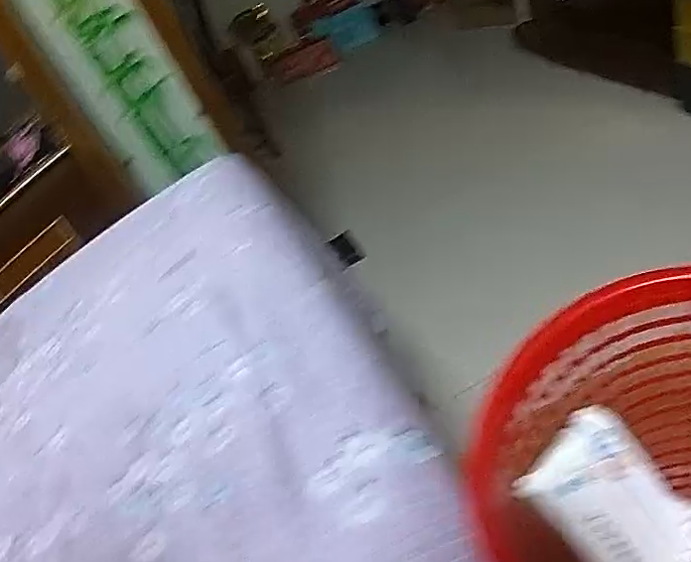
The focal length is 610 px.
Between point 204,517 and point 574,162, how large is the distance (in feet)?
6.155

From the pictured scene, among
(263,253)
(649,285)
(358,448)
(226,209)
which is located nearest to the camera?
(649,285)

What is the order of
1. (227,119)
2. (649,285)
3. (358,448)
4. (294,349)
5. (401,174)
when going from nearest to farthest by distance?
(649,285)
(358,448)
(294,349)
(227,119)
(401,174)

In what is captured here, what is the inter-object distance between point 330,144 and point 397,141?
1.364 ft

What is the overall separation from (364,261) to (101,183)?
0.932m

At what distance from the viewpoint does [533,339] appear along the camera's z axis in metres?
0.276

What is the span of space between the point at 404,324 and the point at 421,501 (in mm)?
1347

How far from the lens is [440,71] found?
3.106 meters

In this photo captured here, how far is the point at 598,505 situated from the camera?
0.247 meters

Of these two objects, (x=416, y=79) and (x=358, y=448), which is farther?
(x=416, y=79)

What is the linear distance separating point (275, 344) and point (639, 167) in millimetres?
1715

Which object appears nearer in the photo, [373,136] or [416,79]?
[373,136]

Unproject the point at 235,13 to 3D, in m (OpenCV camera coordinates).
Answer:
(-0.837, -2.059, 4.254)

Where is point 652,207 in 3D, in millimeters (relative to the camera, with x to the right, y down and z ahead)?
(853, -255, 1585)

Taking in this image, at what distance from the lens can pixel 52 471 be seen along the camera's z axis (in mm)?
437

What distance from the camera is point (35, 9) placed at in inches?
42.83

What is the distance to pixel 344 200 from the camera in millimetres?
2318

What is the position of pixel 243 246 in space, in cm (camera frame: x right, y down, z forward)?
(-9.3, -3.4, 56.0)

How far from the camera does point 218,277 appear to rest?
0.535 meters

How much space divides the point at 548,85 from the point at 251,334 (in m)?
2.429

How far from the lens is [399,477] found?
27.9 cm

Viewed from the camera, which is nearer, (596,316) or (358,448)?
(596,316)

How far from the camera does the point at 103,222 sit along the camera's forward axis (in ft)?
4.004
